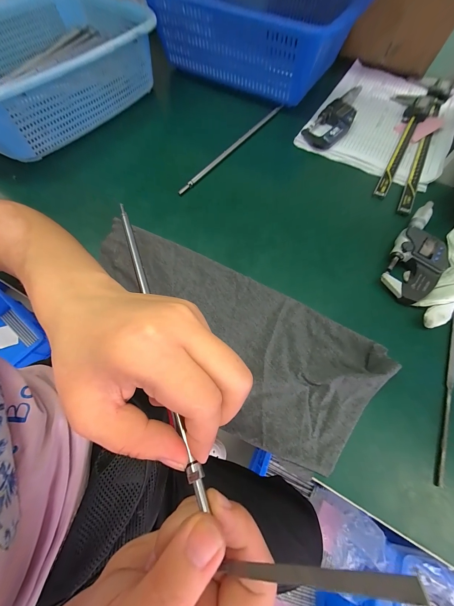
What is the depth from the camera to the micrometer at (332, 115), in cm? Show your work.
Edge pixels: (306, 142), (361, 87)
Physical size parallel to the image plane ≈ 13.3 cm
Size in pixels = √((361 - 306)² + (142 - 87)²) = 78 px
Focal length ≈ 230 px
Distance from the camera = focal length × physical size / size in pixels = 230 × 13.3 / 78 = 39.2 cm
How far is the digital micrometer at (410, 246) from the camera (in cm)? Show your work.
Edge pixels: (433, 207), (380, 279)
Physical size parallel to the image plane ≈ 10.7 cm
Size in pixels = √((433 - 380)² + (279 - 207)²) = 89 px
Distance from the camera = focal length × physical size / size in pixels = 230 × 10.7 / 89 = 27.7 cm
